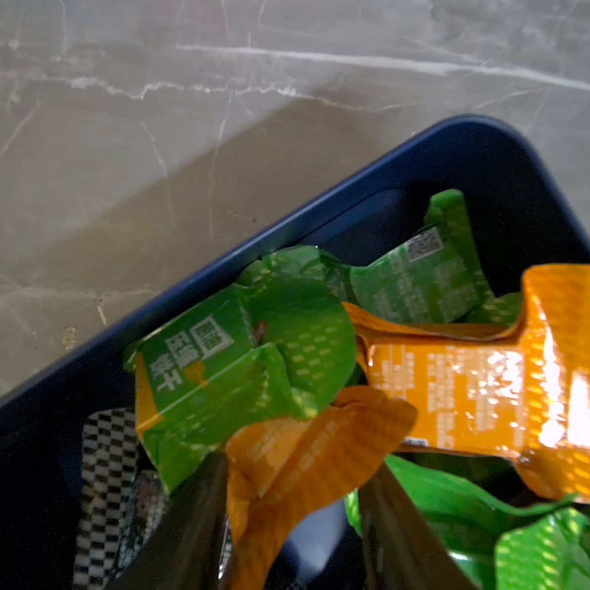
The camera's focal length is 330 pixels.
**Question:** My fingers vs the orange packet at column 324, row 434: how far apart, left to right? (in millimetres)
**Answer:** 10 to the right

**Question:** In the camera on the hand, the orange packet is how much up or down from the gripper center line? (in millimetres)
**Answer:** 14 up

